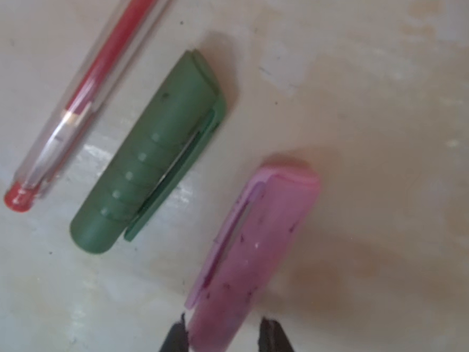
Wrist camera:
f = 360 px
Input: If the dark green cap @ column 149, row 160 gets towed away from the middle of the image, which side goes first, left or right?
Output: left
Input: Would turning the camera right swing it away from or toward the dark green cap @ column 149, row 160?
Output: away from
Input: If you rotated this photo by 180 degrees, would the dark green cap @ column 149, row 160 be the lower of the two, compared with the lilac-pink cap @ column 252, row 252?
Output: yes
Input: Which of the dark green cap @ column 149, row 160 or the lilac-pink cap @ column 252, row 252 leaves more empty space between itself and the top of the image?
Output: the lilac-pink cap
